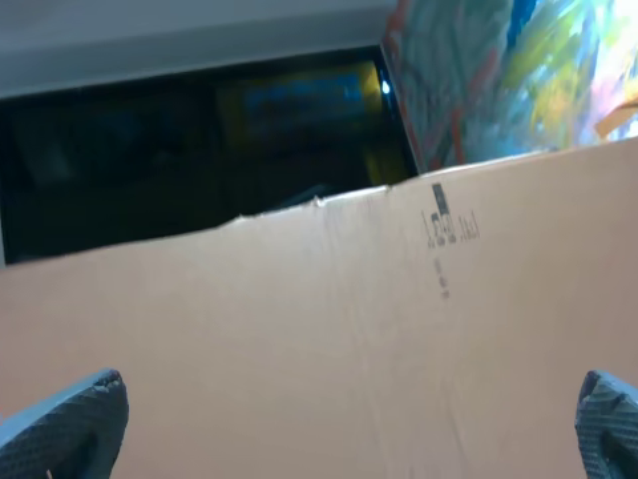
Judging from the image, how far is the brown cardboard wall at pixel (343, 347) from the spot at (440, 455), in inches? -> About 10.3 in apart.
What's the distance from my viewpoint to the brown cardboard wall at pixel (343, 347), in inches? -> Its depth is about 31.2 in.
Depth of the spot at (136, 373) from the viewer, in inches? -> The depth is 30.7 in.
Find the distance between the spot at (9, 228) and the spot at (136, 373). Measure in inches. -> They're about 90.1 in apart.
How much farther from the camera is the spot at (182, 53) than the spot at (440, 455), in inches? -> The gap is 75.4 in.
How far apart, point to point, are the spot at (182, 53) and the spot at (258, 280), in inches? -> Just about 92.1 in.
